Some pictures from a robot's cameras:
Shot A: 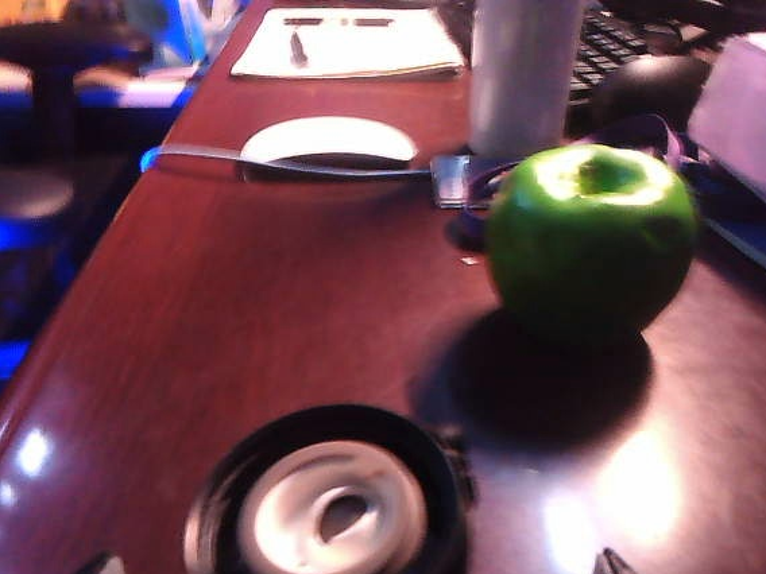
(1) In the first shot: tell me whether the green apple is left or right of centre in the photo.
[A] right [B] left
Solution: A
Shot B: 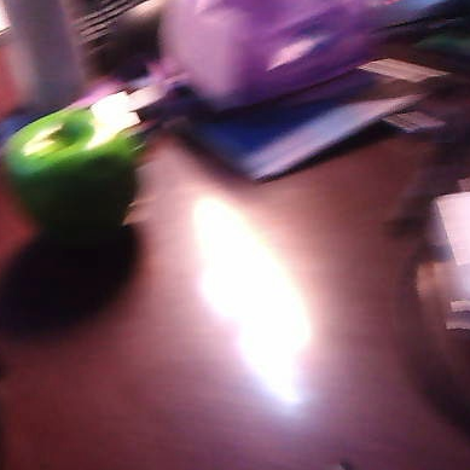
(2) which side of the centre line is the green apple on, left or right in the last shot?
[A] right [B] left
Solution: B
